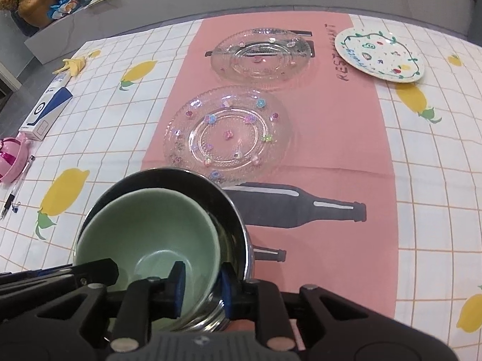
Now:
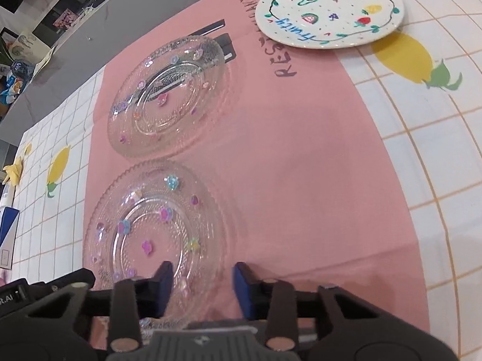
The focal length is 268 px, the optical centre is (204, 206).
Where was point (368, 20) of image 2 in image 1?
[399, 71]
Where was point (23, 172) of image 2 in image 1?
[84, 69]
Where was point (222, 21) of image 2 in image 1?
[310, 33]
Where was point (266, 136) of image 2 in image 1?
[324, 102]
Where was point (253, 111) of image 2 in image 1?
[319, 88]
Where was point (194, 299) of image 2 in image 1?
[259, 170]
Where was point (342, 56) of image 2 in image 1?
[376, 83]
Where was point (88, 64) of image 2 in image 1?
[144, 15]
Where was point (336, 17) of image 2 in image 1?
[381, 62]
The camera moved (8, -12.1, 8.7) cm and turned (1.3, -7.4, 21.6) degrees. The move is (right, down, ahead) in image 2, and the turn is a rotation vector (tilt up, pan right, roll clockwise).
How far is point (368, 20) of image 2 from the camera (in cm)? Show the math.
In image 1: (399, 71)
Lens distortion: too large to triangulate
Depth by eye: about 14.9 cm
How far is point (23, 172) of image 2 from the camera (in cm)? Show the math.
In image 1: (84, 69)
Lens distortion: too large to triangulate
Depth by eye: about 46.5 cm
